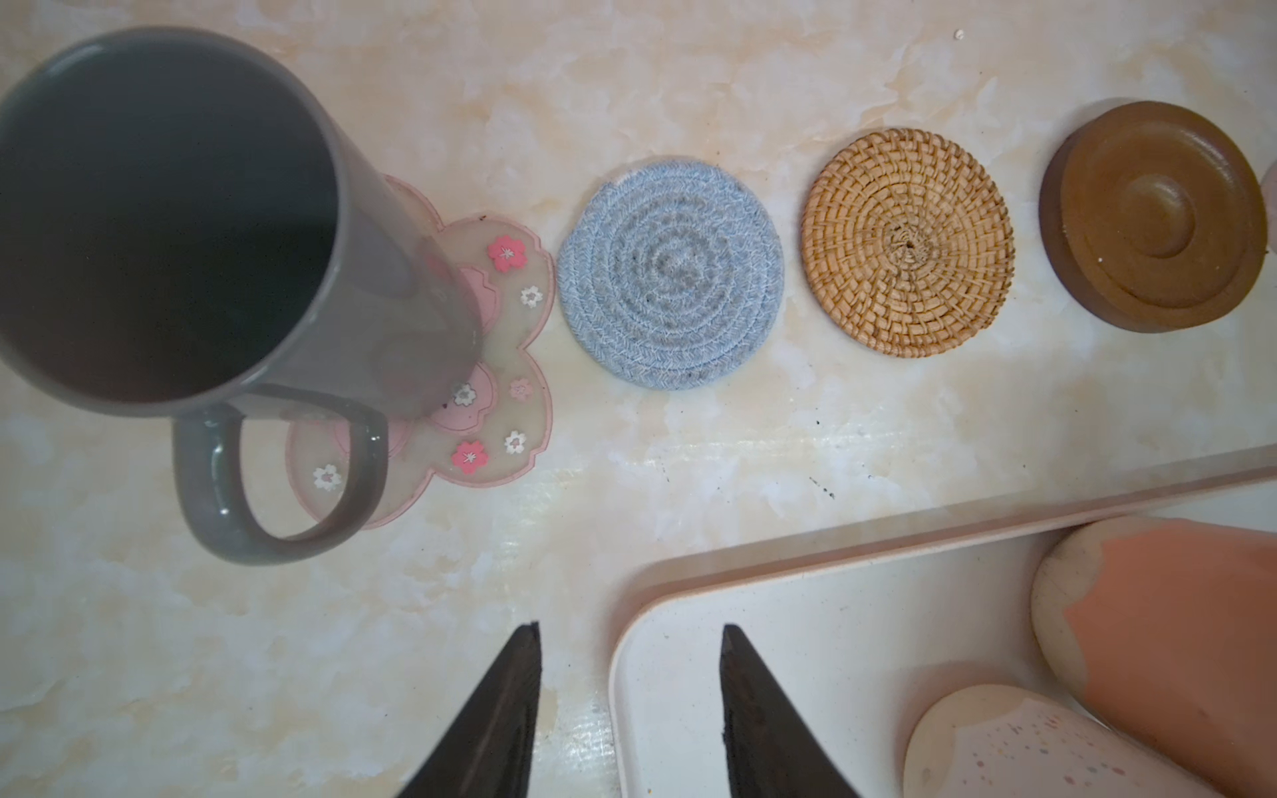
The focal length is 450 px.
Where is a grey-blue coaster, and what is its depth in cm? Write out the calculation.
Pixel: (671, 264)
Opposite edges: (615, 373), (733, 177)
Size in pixels = √((733 − 615)² + (373 − 177)²) = 229 px
True size ≈ 10.7 cm
Distance = focal length × true size ÷ size in pixels = 450 × 10.7 ÷ 229 = 21.0 cm
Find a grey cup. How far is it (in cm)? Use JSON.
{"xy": [219, 286], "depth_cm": 15.1}
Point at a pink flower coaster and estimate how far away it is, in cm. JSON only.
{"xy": [481, 441], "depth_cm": 20.7}
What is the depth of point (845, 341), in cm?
21.9
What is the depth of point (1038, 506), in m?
0.216
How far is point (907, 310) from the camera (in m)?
0.215
